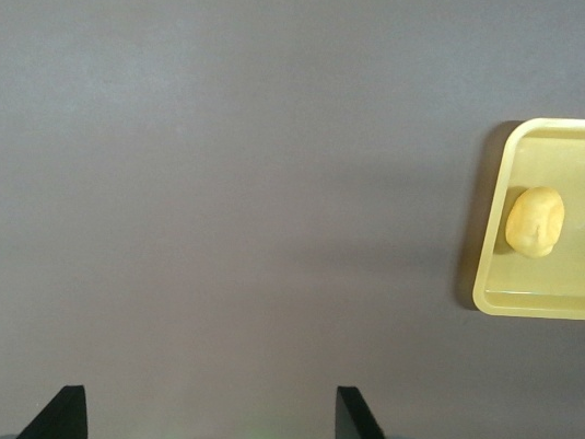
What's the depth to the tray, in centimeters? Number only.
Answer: 58.2
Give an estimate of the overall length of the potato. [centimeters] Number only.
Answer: 8.8
